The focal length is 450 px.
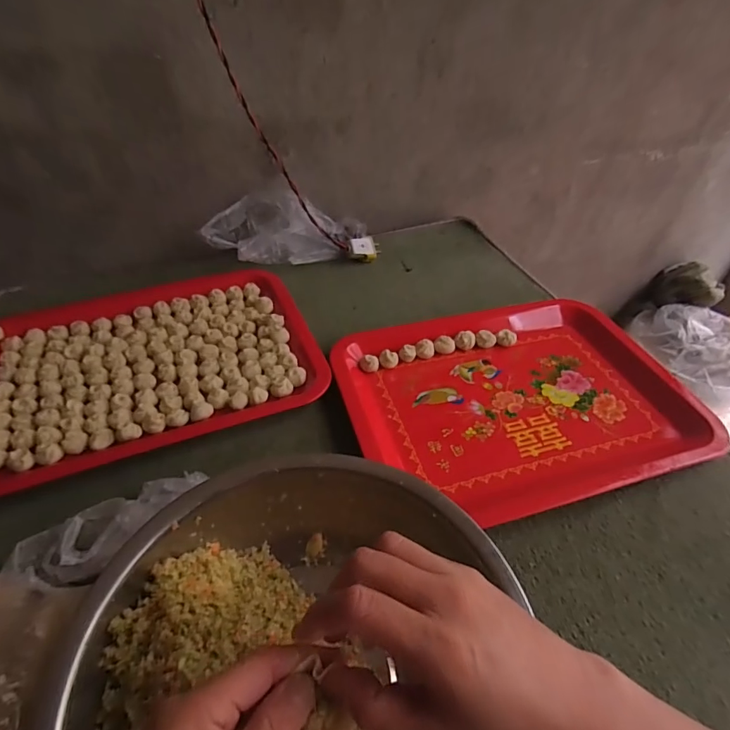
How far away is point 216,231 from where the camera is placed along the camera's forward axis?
0.636 meters

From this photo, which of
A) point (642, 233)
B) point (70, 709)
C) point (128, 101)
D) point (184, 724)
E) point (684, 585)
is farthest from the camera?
point (642, 233)

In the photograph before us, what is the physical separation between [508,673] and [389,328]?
0.417m

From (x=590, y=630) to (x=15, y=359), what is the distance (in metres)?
0.634

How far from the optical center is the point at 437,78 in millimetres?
672

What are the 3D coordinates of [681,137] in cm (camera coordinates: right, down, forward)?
(63.7, -45.8, 90.5)

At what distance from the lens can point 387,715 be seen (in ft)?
0.652

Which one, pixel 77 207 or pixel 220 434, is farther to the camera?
pixel 77 207

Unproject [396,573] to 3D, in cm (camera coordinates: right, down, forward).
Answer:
(1.5, 10.1, 21.7)

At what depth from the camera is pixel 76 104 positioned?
538 millimetres

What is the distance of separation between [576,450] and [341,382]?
0.840 feet

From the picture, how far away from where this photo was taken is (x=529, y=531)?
40.1 centimetres

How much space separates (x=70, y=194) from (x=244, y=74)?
275mm

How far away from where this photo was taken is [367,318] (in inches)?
24.29

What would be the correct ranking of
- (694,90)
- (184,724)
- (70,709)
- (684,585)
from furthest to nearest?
1. (694,90)
2. (684,585)
3. (70,709)
4. (184,724)

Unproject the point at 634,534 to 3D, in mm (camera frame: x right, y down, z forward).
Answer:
(241, 152, 401)

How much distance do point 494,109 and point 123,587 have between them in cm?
80.1

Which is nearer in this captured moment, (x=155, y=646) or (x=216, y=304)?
(x=155, y=646)

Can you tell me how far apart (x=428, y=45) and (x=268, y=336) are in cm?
47.3

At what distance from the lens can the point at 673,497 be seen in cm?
42.8

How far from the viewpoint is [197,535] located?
13.21 inches

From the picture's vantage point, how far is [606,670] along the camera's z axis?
221mm

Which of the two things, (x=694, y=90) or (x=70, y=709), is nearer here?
(x=70, y=709)
